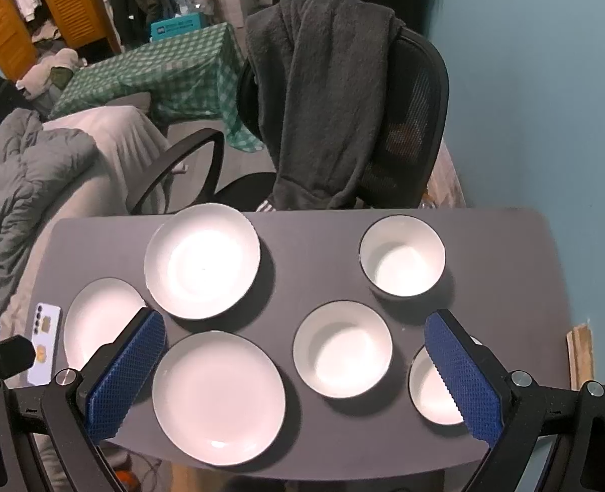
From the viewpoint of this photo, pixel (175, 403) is 33.2cm away.
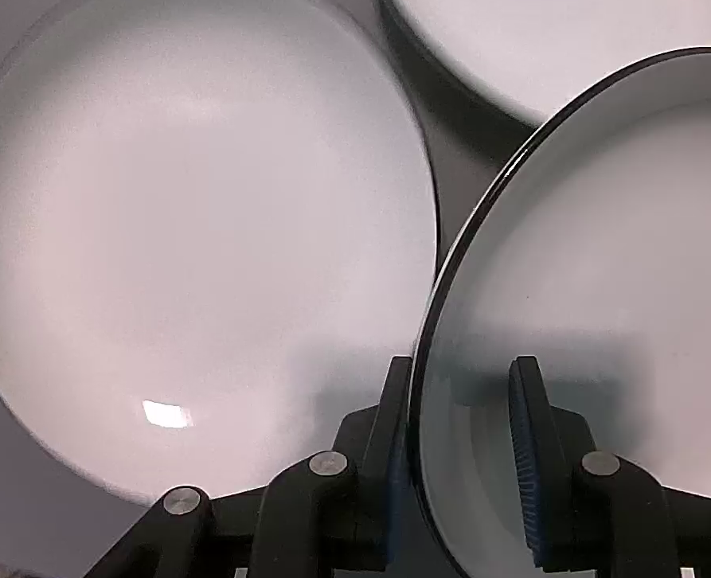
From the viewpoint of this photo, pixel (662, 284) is 12.1cm away.
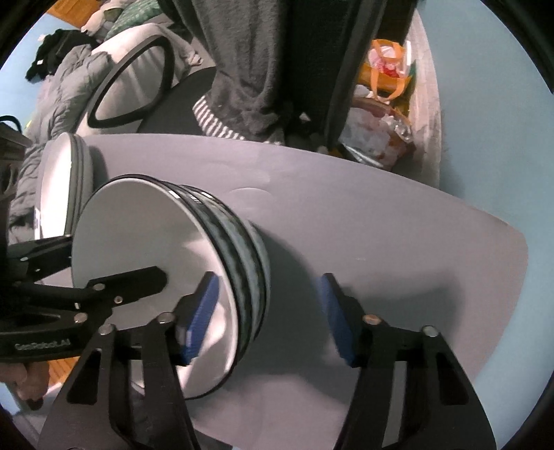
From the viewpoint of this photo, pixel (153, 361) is 5.2cm away.
